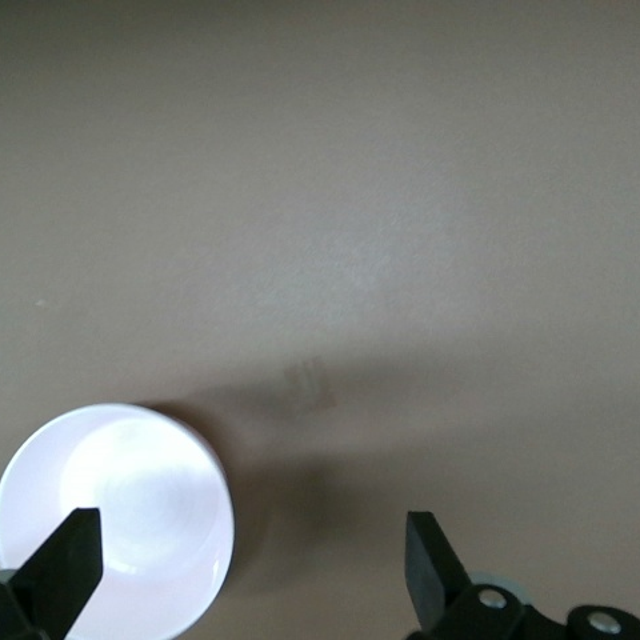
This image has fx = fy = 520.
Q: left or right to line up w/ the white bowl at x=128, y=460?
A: My answer: left.
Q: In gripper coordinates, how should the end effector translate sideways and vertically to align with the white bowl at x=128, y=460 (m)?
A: It's 0.079 m to the left and 0.024 m down.
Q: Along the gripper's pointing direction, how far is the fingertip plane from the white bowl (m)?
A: Approximately 0.123 m.
